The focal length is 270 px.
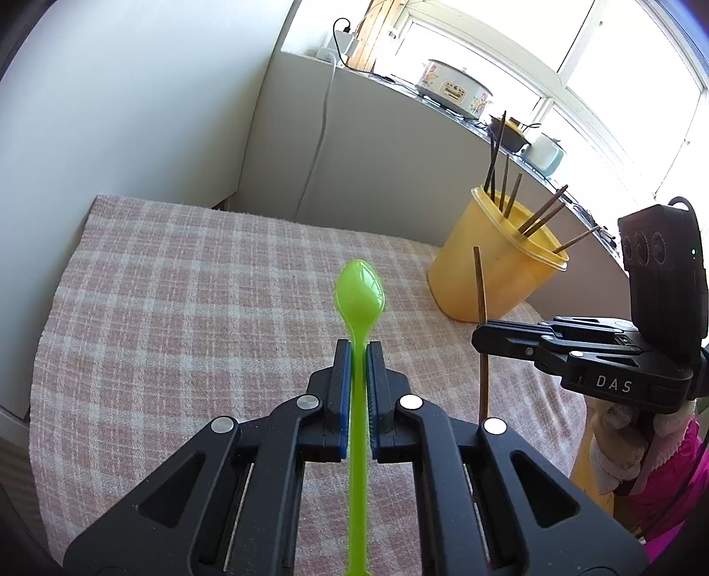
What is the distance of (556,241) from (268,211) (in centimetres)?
57.2

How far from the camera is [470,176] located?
43.5 cm

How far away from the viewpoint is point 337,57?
0.445 metres

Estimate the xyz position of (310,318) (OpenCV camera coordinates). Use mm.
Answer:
(-43, 36, 256)

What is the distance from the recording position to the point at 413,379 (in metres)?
0.252

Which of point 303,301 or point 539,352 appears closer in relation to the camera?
point 539,352

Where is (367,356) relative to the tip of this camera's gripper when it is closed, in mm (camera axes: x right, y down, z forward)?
(5, -5, -25)

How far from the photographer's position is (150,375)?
0.517 ft

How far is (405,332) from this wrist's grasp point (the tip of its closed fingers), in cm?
17.0

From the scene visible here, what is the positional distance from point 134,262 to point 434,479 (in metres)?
0.293

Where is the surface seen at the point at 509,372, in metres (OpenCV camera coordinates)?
(0.204, 0.122, 0.308)

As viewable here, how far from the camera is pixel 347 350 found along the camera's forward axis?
10.8 cm

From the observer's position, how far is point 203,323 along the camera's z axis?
0.207m

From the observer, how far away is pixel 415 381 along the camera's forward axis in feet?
0.828

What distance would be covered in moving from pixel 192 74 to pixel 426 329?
41.3cm

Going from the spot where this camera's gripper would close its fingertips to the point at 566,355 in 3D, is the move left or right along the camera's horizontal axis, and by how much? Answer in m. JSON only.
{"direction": "right", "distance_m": 0.117}

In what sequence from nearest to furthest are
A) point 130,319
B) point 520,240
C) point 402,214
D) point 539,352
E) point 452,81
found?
point 539,352 < point 130,319 < point 520,240 < point 402,214 < point 452,81

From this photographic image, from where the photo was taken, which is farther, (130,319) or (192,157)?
(192,157)

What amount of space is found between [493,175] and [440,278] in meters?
0.159

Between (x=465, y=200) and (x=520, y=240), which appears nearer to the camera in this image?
(x=520, y=240)

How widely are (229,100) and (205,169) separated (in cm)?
11.2

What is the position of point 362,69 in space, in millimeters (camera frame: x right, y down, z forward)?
(19, -625, 634)

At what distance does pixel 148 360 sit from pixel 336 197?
0.452m

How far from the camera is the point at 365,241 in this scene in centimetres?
37.0

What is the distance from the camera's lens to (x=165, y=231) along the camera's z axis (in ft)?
0.801

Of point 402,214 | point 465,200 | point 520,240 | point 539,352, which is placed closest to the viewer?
point 539,352

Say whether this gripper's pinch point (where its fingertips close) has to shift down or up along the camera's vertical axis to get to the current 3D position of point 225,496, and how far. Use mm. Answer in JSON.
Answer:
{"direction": "down", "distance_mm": 19}
